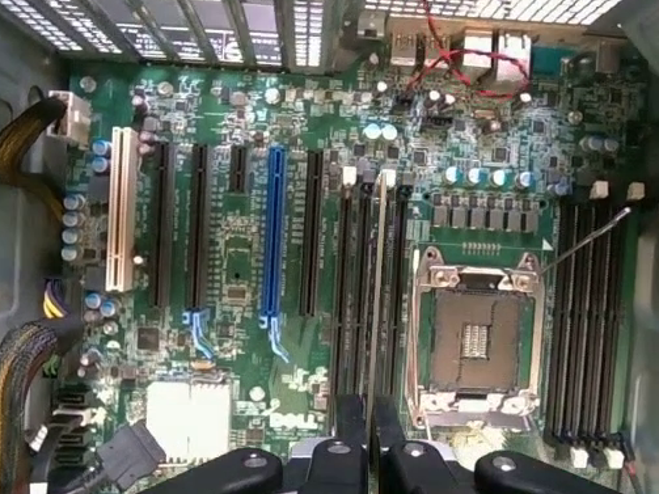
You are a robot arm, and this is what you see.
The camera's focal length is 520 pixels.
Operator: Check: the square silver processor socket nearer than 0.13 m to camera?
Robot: no
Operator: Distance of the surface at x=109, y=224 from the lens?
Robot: Roughly 0.262 m.
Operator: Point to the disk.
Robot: I don't see the disk anywhere in the frame.
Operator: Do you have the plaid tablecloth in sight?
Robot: no
